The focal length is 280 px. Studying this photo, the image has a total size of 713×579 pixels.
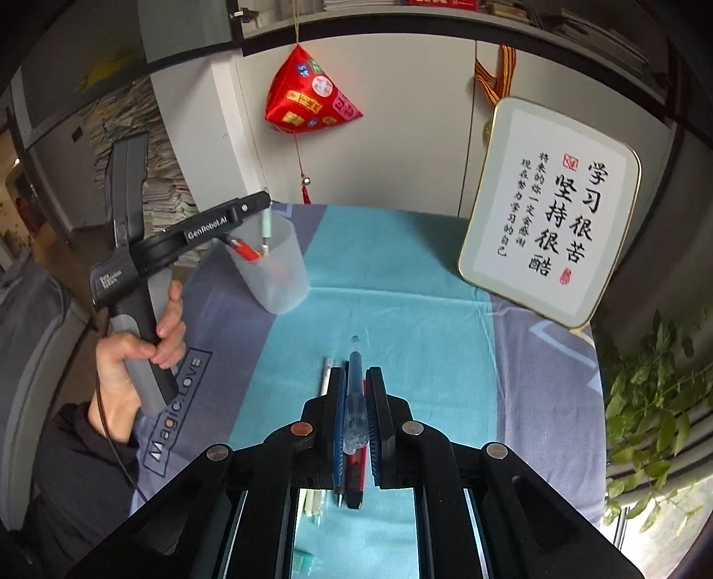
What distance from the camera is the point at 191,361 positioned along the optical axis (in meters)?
0.28

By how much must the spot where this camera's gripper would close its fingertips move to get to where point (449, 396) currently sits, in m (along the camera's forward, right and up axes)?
(0.114, 0.090, -0.052)

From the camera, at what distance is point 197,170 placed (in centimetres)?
61.9

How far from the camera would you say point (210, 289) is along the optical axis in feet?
1.16

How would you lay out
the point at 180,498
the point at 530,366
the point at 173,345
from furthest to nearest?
the point at 530,366 → the point at 173,345 → the point at 180,498

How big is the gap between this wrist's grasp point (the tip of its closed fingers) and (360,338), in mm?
162

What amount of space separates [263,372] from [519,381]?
0.27m

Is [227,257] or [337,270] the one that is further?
[227,257]

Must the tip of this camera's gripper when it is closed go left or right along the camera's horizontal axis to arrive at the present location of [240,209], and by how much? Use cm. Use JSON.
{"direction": "left", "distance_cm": 8.5}

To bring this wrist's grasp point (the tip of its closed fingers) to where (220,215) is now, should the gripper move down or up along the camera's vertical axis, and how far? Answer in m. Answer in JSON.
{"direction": "up", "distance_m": 0.098}

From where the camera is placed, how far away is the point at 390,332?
0.29 metres

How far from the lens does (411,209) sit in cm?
64.7

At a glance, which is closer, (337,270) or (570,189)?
(570,189)

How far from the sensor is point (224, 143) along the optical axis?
538mm

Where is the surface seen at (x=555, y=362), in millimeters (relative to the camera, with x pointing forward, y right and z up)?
(246, 229, -66)

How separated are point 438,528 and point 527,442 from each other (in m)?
0.24

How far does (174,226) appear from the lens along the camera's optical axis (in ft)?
0.47

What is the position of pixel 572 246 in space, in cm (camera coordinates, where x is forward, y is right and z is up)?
(23.4, 24.8, 6.6)

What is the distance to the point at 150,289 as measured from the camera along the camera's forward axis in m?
0.16

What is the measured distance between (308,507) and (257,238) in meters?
0.27

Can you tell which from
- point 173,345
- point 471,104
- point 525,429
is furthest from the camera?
point 471,104

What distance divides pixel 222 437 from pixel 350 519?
0.15 metres

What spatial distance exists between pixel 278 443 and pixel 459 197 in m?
0.65

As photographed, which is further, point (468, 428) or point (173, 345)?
point (468, 428)

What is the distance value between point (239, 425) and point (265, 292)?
0.476 feet

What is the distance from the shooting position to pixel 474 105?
39.8 centimetres

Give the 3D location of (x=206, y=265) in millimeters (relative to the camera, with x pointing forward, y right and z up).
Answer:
(385, -233, 62)
